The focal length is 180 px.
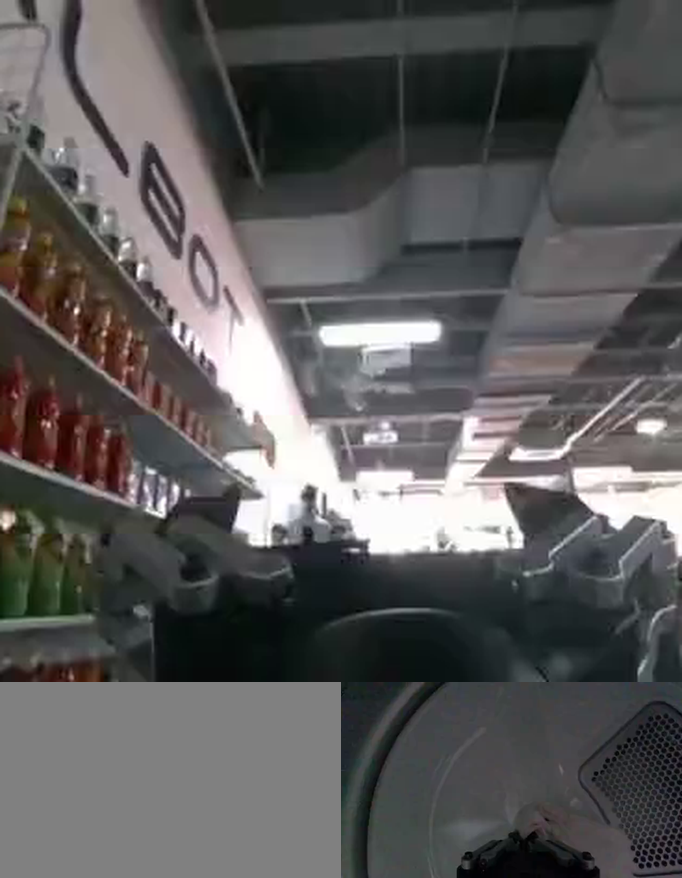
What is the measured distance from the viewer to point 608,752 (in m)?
0.23
